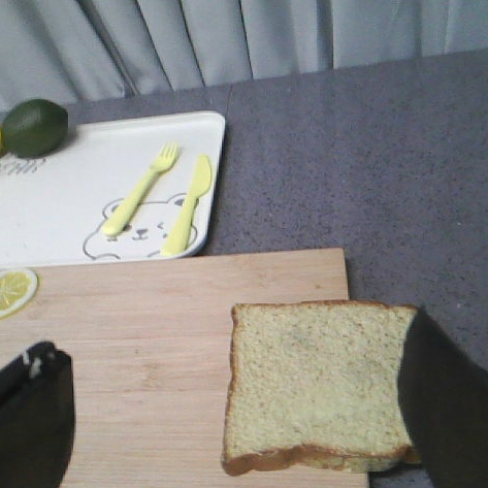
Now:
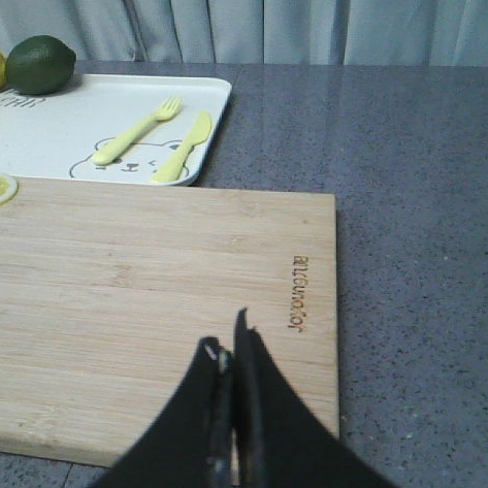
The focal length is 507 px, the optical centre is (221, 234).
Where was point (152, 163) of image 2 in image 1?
[160, 226]
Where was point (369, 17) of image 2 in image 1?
[353, 18]
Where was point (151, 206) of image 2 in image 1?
[167, 287]
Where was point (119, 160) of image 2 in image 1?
[128, 227]
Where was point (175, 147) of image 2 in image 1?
[181, 202]
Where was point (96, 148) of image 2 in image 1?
[104, 214]
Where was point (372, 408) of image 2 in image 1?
out of view
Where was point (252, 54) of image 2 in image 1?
[239, 70]
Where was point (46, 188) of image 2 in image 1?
[65, 277]
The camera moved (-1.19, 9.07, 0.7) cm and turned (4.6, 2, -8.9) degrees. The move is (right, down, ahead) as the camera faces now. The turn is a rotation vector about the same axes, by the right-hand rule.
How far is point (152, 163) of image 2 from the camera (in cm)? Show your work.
In image 1: (160, 226)
Lens distortion: small
Without the rotation = (160, 226) rotated by (-4.6, -2, 8.9) degrees = (141, 256)
Disparity in y = 256 - 163 = 93 px
Pixels from centre = 256 - 234 = 22 px
Depth = (focal length × move down - pixels from centre × move ahead) / disparity = (507 × 9.07 - 22 × 0.7) / 93 = (4598.49 - 15.4) / 93 = 4583.09 / 93 = 49.3 cm
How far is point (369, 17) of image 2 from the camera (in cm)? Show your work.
In image 1: (353, 18)
Lens distortion: small
Without the rotation = (353, 18) rotated by (-4.6, -2, 8.9) degrees = (358, 87)
Disparity in y = 87 - 17 = 70 px
Pixels from centre = 87 - 234 = -147 px
Depth = (focal length × move down - pixels from centre × move ahead) / disparity = (507 × 9.07 - (-147) × 0.7) / 70 = (4598.49 - (-102.9)) / 70 = 4701.39 / 70 = 67.2 cm
